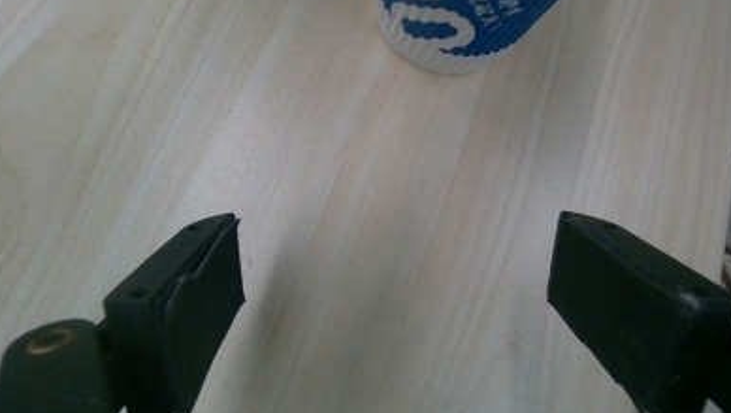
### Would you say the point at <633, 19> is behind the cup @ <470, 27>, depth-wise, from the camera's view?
yes

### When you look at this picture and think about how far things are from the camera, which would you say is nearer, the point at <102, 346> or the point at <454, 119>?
point at <102, 346>

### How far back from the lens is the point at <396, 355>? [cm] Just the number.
13.2

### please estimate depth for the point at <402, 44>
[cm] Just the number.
15.0

